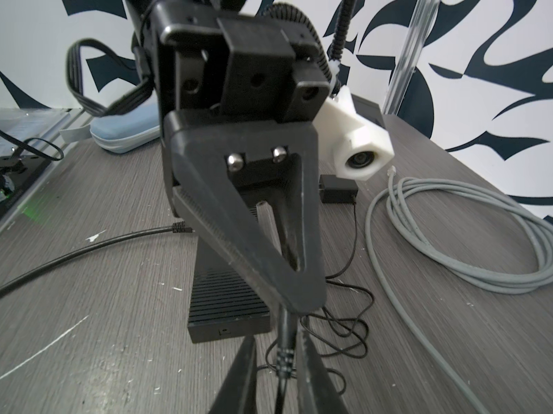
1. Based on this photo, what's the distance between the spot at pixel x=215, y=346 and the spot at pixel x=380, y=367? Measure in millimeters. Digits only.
139
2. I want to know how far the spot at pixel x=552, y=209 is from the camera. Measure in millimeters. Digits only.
359
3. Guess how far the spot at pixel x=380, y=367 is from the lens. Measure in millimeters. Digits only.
190
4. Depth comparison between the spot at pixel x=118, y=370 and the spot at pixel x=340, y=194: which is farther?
spot at pixel x=340, y=194
